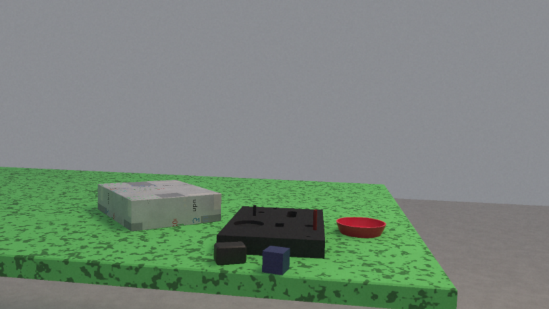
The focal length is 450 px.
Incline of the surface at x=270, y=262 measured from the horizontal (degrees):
90
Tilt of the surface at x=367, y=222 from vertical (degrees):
21
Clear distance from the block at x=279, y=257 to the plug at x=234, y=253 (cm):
3.1
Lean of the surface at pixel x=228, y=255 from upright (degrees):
0
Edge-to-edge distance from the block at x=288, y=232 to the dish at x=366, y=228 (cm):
2.2
